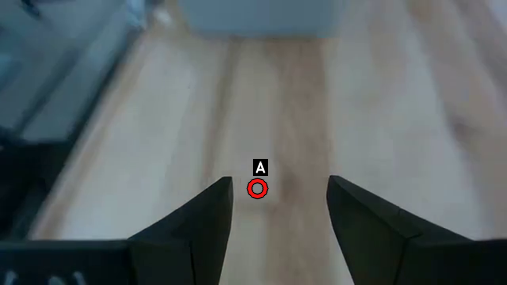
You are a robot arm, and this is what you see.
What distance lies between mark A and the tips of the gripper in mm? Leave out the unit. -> 75
